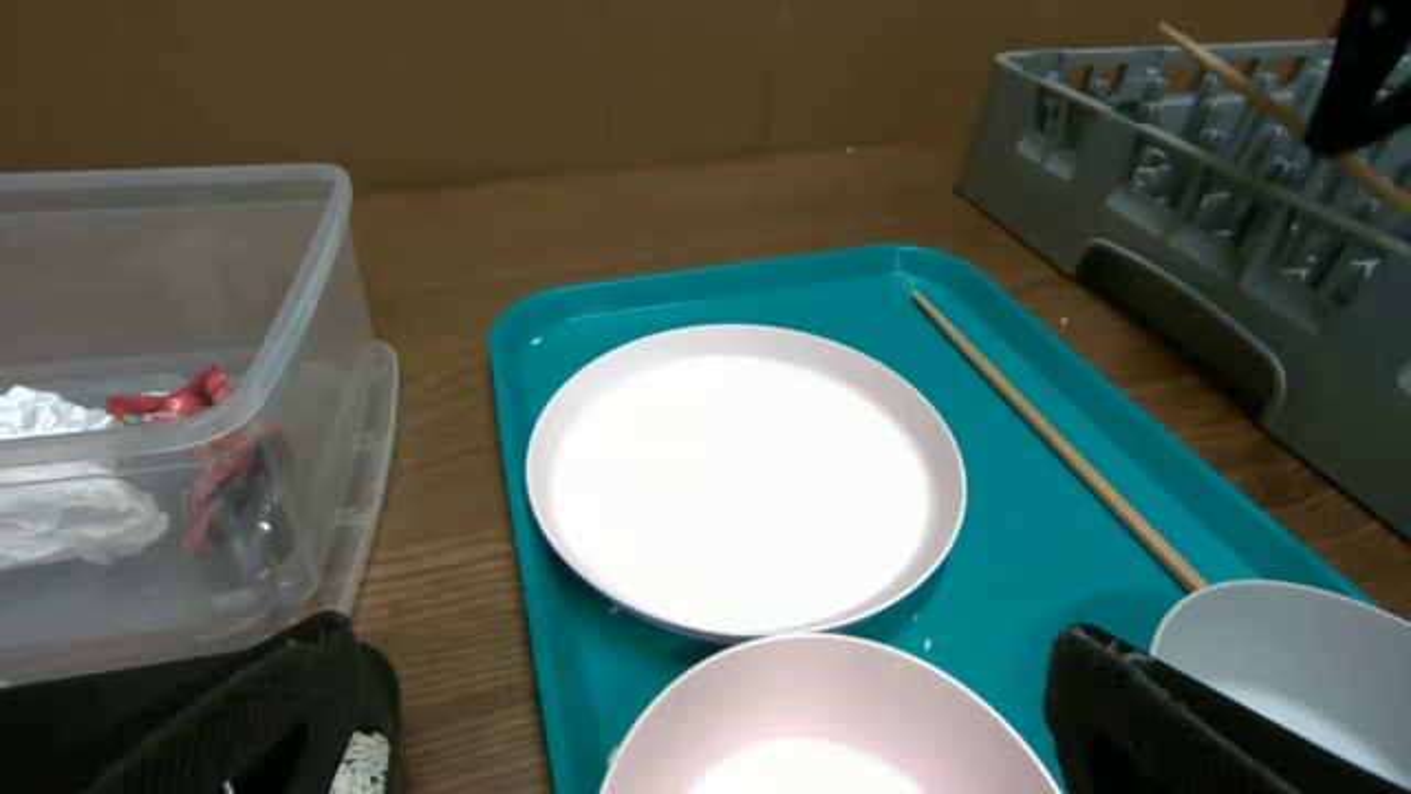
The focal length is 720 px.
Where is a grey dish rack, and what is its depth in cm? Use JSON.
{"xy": [1138, 175], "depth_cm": 43.5}
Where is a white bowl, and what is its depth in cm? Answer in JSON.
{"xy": [810, 713], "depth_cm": 21.4}
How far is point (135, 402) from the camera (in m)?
0.304
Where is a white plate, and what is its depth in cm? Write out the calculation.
Location: (746, 473)
Endpoints: (531, 502), (959, 457)
Size in pixels = sqrt((959 - 531)**2 + (502 - 457)**2) = 430 px
Physical size ~ 18.1 cm
Distance = focal length * physical size / size in pixels = 720 * 18.1 / 430 = 30.3 cm
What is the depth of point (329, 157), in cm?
53.5
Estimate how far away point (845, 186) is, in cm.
59.3
